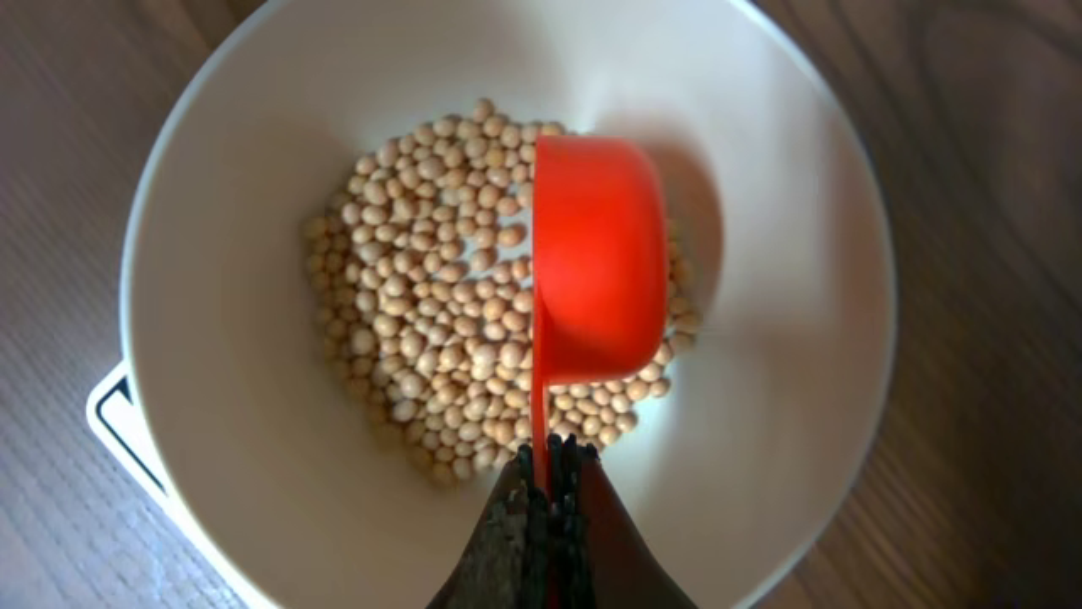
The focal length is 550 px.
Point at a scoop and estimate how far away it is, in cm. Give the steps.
Pixel: (599, 203)
Edges: (535, 312), (665, 313)
Span in pixels = √((665 − 535)² + (313 − 312)²) = 130 px
Actual span ≈ 2.9 cm
Depth = focal length × actual span / span in pixels = 550 × 2.9 / 130 = 12.3 cm
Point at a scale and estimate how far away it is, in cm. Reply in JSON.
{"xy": [114, 415], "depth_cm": 20.3}
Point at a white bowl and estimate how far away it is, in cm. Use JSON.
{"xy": [678, 75], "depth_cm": 13.8}
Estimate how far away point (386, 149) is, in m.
0.169
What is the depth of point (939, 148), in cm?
22.3
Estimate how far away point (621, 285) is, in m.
0.113
